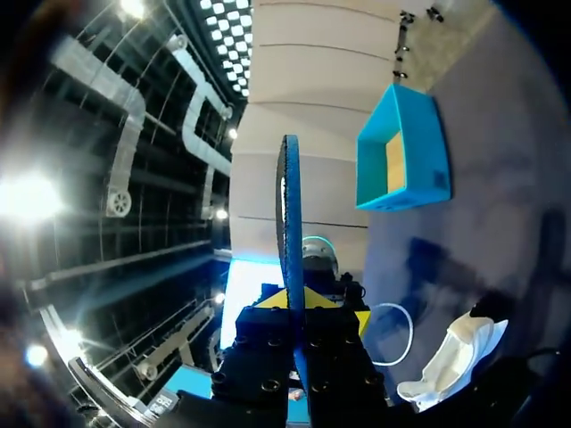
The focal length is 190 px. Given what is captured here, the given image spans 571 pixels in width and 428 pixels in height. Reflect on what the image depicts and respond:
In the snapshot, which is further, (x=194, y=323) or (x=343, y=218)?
(x=194, y=323)

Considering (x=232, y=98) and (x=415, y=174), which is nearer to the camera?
(x=415, y=174)

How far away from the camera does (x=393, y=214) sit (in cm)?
64.7

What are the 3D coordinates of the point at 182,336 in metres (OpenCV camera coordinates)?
(-3.840, 3.891, 4.433)

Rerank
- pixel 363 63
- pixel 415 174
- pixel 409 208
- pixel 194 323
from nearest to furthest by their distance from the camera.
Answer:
pixel 415 174 → pixel 409 208 → pixel 363 63 → pixel 194 323

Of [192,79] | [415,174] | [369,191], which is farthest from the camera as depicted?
[192,79]

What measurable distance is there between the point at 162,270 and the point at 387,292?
5.527m

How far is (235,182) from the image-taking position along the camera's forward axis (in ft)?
6.119

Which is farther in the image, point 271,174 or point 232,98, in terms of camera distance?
point 232,98

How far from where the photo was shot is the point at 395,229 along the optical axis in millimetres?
616

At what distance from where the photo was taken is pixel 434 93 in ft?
1.093

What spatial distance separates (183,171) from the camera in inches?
185.19

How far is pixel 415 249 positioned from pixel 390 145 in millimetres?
429

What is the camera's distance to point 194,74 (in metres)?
3.511

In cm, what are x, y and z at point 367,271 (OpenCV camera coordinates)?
(33.9, 25.8, 86.1)

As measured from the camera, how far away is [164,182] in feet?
13.183

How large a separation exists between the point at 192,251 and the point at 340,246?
5.224 metres

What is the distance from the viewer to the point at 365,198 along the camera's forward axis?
694 millimetres

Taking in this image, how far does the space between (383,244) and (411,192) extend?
42.8 centimetres

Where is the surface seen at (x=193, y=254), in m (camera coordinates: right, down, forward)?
(-3.451, 1.160, 5.402)

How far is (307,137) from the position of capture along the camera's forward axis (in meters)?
1.803

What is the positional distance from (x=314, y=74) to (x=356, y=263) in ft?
7.377

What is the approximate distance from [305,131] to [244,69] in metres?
4.437
